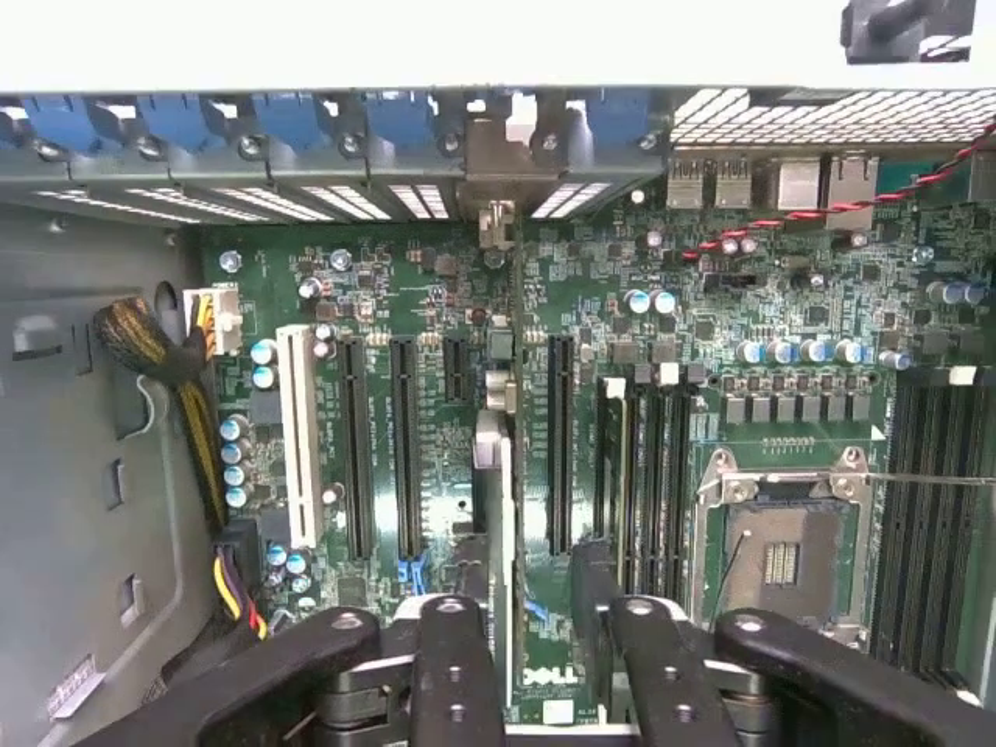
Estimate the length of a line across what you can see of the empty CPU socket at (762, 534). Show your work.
Actual size ≈ 7.2 cm
Opposite edges: (704, 531), (865, 542)
Size in pixels = √((865 - 704)² + (542 - 531)²) = 161 px
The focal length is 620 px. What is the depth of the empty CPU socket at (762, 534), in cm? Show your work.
Depth = focal length × actual size / size in pixels = 620 × 7.2 / 161 = 27.7 cm
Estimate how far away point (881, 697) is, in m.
0.079
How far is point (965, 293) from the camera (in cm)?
24.6
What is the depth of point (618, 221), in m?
0.237
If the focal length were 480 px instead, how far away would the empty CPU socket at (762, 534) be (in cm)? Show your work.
Depth = focal length × actual size / size in pixels = 480 × 7.2 / 161 = 21.5 cm
